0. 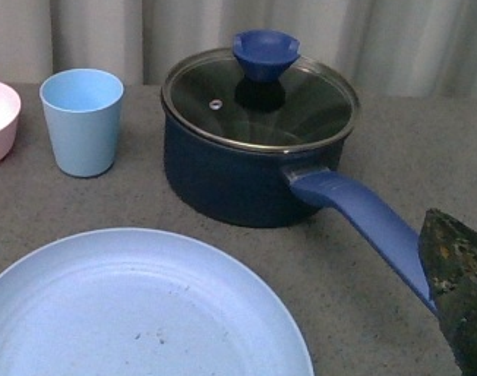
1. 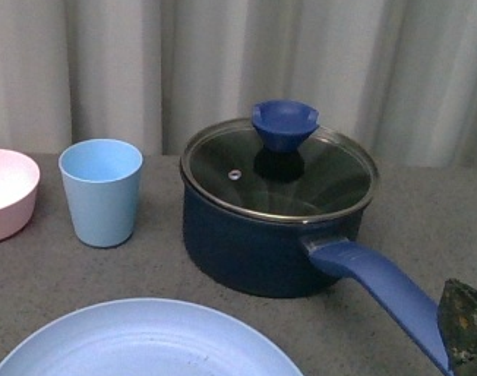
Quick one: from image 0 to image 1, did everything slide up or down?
down
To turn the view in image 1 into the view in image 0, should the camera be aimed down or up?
down
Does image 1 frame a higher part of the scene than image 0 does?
yes
